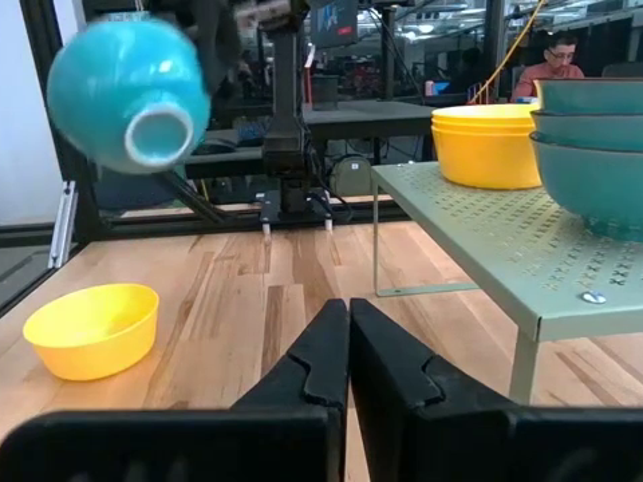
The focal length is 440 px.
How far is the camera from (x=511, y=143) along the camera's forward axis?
33.8cm

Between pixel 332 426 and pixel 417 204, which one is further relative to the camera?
pixel 417 204

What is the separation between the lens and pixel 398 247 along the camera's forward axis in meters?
0.658

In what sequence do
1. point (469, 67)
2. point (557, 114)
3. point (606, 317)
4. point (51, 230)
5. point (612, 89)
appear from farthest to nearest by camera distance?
point (469, 67)
point (51, 230)
point (557, 114)
point (612, 89)
point (606, 317)

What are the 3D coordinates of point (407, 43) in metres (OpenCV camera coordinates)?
(0.659, -1.512, 3.328)

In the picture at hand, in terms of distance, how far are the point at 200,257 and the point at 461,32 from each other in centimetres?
336.4

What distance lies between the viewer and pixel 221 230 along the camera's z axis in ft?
2.486

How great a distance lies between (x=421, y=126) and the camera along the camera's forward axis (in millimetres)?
1210

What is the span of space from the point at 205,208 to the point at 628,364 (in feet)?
2.052

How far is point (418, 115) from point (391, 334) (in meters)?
1.219

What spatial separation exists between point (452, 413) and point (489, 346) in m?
0.401

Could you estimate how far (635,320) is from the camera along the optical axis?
0.590 feet

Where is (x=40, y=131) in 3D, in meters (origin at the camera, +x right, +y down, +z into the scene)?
(-1.965, -0.764, 2.954)

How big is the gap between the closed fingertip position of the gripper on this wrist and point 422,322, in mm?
369

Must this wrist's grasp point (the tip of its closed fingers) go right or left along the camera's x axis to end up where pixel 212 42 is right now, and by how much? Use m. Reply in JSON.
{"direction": "left", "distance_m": 0.094}

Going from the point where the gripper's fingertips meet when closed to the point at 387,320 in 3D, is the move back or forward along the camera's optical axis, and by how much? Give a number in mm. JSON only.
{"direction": "back", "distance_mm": 20}

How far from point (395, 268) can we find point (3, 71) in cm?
325.8

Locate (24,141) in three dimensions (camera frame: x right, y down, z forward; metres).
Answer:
(-2.035, -0.684, 2.889)

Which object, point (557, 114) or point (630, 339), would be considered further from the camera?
point (630, 339)

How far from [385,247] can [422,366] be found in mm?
596

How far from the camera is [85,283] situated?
583 mm

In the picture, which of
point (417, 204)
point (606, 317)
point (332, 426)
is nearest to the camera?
point (332, 426)

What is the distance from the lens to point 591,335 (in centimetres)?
18.0

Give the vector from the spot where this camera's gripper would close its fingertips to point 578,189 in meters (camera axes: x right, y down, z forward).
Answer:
(0.128, -0.046, 0.123)

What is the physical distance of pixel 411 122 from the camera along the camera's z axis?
1.200 metres

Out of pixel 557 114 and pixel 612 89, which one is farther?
pixel 557 114

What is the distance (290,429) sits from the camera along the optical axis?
3.4 cm
